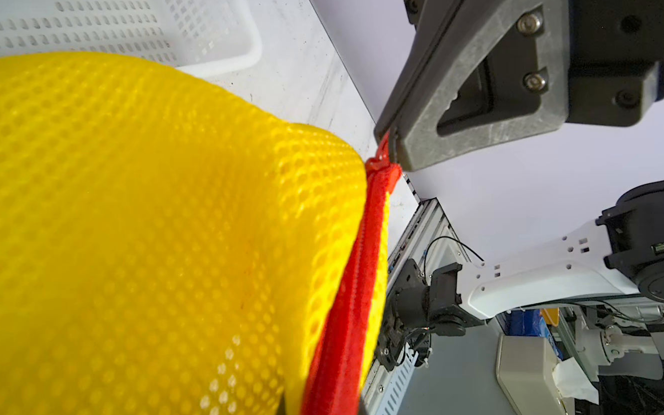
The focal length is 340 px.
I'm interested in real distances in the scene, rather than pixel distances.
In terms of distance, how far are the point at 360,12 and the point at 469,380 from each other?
0.75m

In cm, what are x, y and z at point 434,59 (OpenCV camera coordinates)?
(3.5, -4.7, 11.4)

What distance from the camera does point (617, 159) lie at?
0.59m

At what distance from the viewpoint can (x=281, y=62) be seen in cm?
55.6

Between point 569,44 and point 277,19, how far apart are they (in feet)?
1.78

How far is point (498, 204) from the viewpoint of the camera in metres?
0.75

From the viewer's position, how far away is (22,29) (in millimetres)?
310

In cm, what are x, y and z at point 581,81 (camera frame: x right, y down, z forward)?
(9.6, -4.6, 13.0)

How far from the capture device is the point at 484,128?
0.13 m

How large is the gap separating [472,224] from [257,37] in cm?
63.6

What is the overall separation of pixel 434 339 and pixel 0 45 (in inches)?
28.66

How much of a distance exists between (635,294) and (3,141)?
0.46 m

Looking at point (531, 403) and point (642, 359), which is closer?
point (531, 403)

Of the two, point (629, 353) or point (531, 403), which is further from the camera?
point (629, 353)

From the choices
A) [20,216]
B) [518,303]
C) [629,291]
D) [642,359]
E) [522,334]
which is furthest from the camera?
[642,359]

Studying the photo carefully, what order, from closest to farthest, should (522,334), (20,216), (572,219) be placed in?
(20,216)
(572,219)
(522,334)

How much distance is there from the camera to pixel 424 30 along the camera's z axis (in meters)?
0.12

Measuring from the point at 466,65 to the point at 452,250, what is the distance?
741 millimetres

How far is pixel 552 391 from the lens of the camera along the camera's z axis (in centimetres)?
76.5

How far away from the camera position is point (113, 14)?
1.228ft

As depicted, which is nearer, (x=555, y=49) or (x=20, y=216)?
(x=20, y=216)

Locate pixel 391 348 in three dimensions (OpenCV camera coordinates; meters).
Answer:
(0.096, 0.214, 0.562)

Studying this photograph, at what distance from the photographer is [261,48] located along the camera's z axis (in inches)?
15.00
